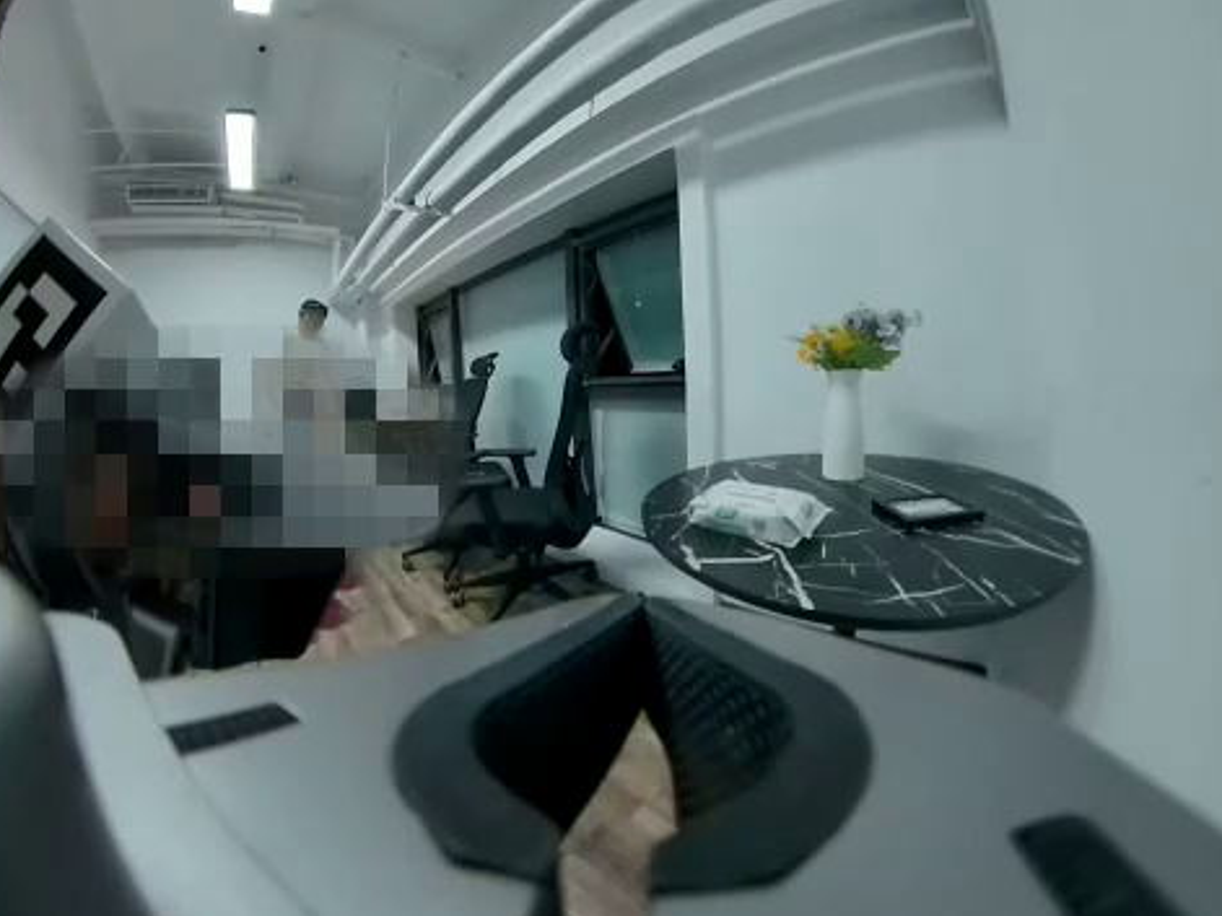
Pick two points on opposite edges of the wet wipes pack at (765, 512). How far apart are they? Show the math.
Actual size ≈ 18.5 cm
Edge pixels: (696, 496), (815, 524)
Apparent size = √((815 − 696)² + (524 − 496)²) = 122 px
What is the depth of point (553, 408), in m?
2.428
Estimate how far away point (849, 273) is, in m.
1.020
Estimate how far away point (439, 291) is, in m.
3.194
